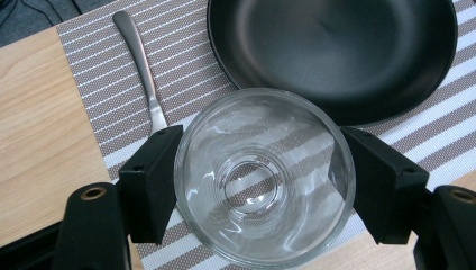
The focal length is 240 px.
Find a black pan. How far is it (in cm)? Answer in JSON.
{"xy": [357, 53], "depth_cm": 21.6}
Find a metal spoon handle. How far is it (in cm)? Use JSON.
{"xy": [122, 20], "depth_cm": 23.6}
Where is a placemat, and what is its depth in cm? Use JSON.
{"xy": [431, 133], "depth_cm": 20.5}
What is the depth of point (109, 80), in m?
0.23
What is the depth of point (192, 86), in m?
0.22
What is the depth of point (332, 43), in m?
0.22
